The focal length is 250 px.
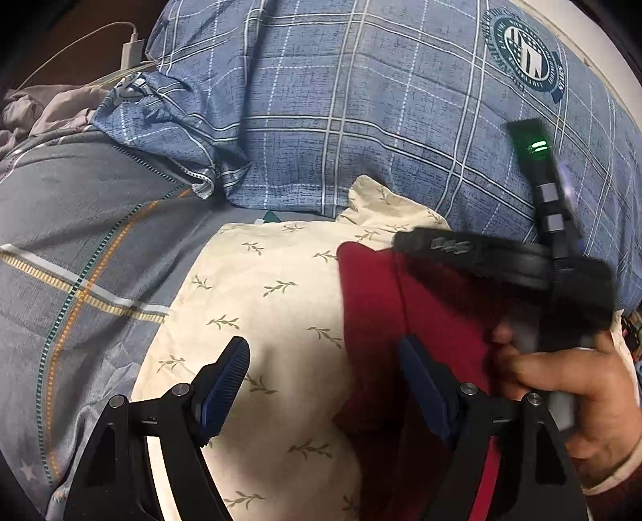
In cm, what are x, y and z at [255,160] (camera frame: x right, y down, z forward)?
(-8.0, -13.3, 26.1)

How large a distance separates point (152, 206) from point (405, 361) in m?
0.238

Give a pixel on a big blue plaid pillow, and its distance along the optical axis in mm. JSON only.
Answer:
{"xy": [382, 103], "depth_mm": 210}

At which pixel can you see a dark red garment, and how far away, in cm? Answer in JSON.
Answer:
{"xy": [372, 304], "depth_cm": 15.5}

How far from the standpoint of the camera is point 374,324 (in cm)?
14.6

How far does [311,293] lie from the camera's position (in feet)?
0.605

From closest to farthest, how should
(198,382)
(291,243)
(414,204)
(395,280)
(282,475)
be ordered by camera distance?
(198,382), (282,475), (395,280), (291,243), (414,204)

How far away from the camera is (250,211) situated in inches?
11.04

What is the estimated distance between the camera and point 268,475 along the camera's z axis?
0.322 ft

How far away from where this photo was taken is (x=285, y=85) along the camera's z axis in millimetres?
213

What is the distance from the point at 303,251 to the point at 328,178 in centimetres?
10.3

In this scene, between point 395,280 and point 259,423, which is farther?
point 395,280

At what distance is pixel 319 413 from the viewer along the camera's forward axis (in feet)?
0.414

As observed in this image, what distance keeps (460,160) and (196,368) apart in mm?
316

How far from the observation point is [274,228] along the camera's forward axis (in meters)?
0.238

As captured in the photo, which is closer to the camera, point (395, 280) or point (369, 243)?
point (395, 280)

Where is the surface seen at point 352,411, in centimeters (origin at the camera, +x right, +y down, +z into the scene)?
(1.5, 7.6, 11.9)

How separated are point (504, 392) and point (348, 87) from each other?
0.297 meters

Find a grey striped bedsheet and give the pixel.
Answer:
(80, 248)

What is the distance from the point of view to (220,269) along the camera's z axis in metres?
0.198
